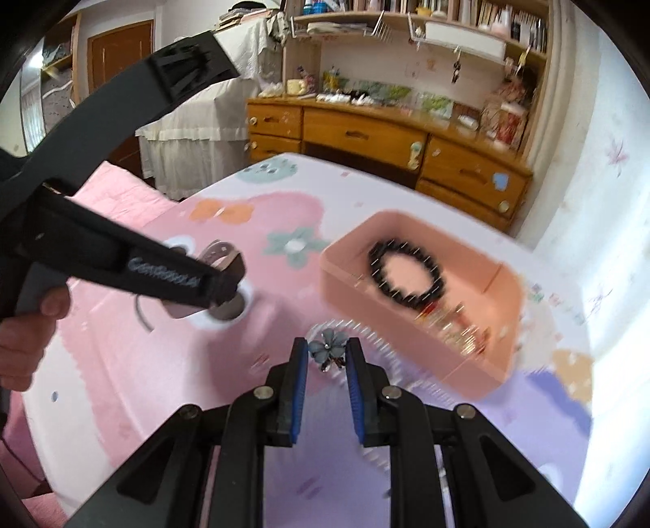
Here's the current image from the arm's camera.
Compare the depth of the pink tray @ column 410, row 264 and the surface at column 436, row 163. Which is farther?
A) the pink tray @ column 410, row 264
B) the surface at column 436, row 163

B

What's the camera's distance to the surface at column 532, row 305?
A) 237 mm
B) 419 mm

A

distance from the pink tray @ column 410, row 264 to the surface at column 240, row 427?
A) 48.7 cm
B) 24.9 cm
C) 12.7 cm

B

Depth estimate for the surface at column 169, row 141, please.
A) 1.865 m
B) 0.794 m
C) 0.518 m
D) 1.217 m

D

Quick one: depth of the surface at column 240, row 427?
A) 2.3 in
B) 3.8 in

A

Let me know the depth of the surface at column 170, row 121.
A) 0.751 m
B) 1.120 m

B

